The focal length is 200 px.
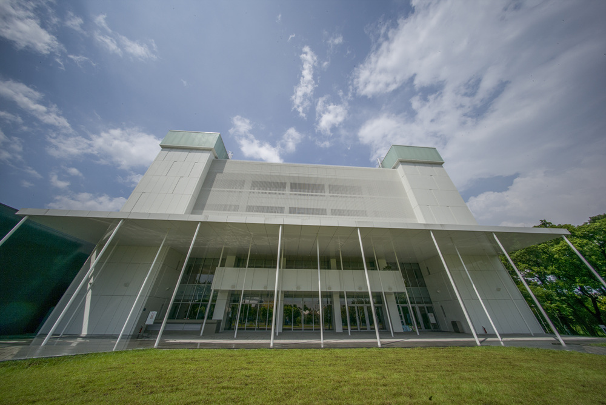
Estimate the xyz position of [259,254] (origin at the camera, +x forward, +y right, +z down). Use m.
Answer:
(18.31, -4.00, 4.77)

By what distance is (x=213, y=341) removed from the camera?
1048cm

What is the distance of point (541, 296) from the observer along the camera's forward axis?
18.7 m

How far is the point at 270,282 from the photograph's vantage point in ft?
51.9

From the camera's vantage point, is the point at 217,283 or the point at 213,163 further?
the point at 213,163

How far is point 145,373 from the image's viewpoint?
17.8 feet

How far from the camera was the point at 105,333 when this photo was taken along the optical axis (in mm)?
12875

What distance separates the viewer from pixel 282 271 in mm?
15992

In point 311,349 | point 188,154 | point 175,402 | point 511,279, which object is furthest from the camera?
point 188,154

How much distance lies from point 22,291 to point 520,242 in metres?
31.9

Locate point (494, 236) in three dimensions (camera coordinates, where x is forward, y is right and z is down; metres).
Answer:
(12.35, 11.73, 2.10)

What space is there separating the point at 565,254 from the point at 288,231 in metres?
25.0

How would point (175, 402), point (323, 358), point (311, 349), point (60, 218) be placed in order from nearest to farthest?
point (175, 402) < point (323, 358) < point (311, 349) < point (60, 218)

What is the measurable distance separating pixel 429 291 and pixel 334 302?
29.6 feet

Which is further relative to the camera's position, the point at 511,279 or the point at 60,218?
the point at 511,279

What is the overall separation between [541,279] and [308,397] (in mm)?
29742

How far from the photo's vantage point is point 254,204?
18484mm

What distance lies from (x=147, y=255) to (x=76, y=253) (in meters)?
4.63

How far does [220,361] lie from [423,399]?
5.80m

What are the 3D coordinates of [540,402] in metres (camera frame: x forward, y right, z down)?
(4.07, 4.79, 4.03)

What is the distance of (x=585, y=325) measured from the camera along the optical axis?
2039 cm

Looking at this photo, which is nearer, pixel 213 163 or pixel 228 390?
pixel 228 390

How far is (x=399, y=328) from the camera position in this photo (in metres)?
16.1
